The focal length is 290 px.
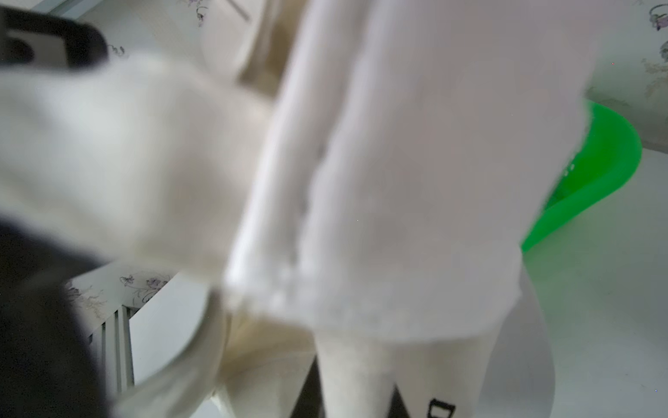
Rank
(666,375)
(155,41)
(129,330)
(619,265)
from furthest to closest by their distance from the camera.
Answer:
1. (129,330)
2. (155,41)
3. (619,265)
4. (666,375)

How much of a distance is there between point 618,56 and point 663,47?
1.52 inches

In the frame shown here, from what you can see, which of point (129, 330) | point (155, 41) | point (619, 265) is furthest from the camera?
point (129, 330)

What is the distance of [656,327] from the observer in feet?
0.828

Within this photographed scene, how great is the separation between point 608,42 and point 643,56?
0.038m

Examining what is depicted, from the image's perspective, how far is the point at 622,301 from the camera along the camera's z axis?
27.2cm

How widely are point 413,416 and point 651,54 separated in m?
0.447

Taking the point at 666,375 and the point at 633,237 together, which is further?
the point at 633,237

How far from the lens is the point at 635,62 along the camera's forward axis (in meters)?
0.320

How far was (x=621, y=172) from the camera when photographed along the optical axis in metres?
0.244

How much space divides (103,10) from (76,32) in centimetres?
50.0

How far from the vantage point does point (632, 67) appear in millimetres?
324

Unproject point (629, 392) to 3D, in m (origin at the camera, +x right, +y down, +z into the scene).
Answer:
(0.247, 0.143, 0.240)

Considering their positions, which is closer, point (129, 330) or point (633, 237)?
point (633, 237)

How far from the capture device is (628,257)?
0.287 meters

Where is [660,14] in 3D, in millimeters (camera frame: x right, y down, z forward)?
(340, -188, 280)

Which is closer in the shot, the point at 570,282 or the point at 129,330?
the point at 570,282

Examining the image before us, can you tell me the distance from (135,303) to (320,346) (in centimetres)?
72.3

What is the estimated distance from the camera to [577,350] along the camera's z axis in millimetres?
269

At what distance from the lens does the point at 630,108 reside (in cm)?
35.1

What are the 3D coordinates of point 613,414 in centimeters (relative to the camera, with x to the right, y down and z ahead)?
(23.0, 15.8, 23.9)

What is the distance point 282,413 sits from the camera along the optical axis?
4.83 inches

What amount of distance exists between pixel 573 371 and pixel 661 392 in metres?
0.057
